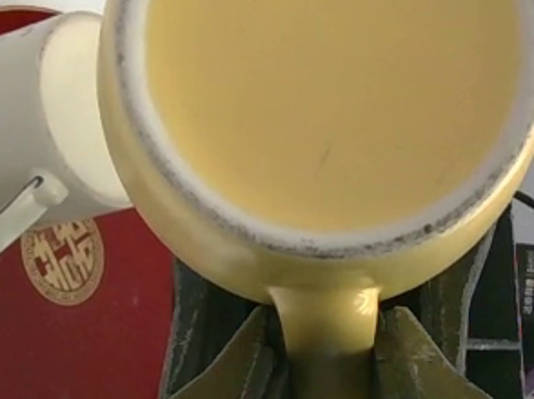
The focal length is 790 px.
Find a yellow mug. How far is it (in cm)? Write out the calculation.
Location: (324, 53)
Endpoints: (105, 10), (490, 226)
Size in the image = sqrt((490 - 105)^2 + (226 - 10)^2) = 441 px
Real size: about 5.1 cm
Distance = focal length * real size / size in the image = 790 * 5.1 / 441 = 9.1 cm
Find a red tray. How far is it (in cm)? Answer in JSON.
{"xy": [19, 350], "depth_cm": 46.0}
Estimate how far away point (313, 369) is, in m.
0.117
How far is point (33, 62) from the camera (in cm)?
36.0
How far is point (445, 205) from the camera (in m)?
0.088
